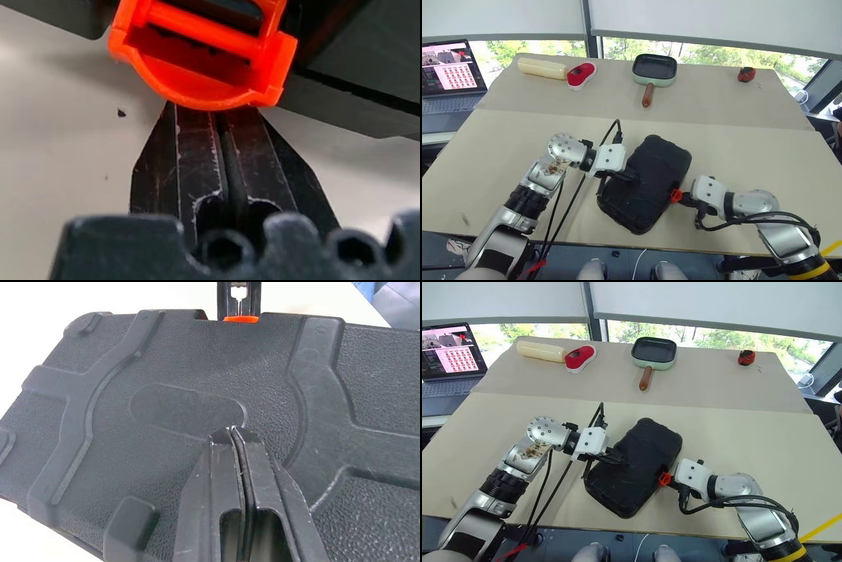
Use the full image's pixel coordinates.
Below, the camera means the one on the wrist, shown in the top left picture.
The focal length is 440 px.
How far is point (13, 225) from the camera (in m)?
0.093
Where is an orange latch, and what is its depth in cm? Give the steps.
Location: (204, 36)
Opposite edges: (119, 3), (289, 69)
Apparent size = √((289 − 119)² + (69 − 3)²) = 182 px
Actual size ≈ 2.7 cm
Depth = focal length × actual size / apparent size = 440 × 2.7 / 182 = 6.5 cm
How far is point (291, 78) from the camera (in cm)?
7.9
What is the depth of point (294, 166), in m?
0.071
